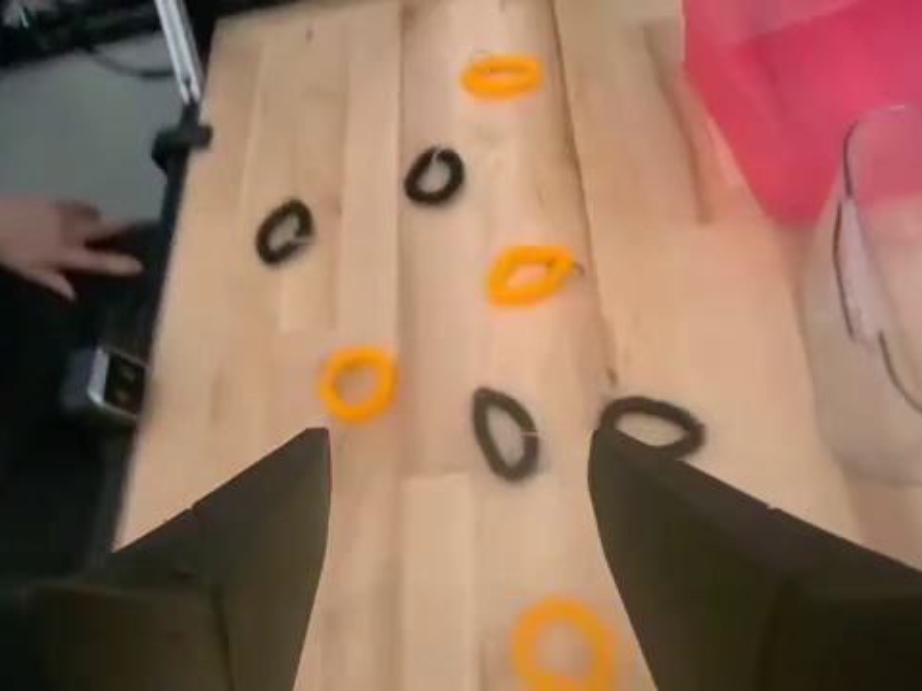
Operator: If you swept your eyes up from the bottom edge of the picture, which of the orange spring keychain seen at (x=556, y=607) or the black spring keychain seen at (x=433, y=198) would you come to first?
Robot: The orange spring keychain
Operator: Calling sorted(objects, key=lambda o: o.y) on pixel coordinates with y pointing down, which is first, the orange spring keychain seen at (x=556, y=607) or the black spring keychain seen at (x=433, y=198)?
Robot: The black spring keychain
